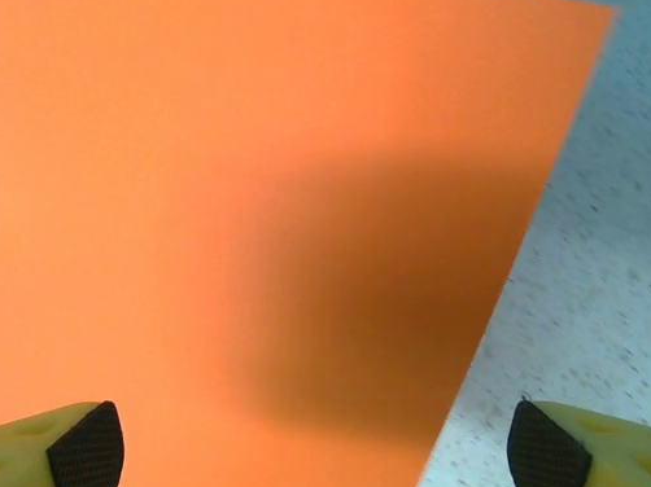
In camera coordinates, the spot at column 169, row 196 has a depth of 137 millimetres.
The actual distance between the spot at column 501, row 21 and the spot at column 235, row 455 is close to 136 millimetres.
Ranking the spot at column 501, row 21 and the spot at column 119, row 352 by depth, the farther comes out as the spot at column 119, row 352.
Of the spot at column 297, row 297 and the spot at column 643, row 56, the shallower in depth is the spot at column 297, row 297.
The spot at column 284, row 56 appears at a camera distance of 118 millimetres.
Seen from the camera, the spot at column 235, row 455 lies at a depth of 153 millimetres.
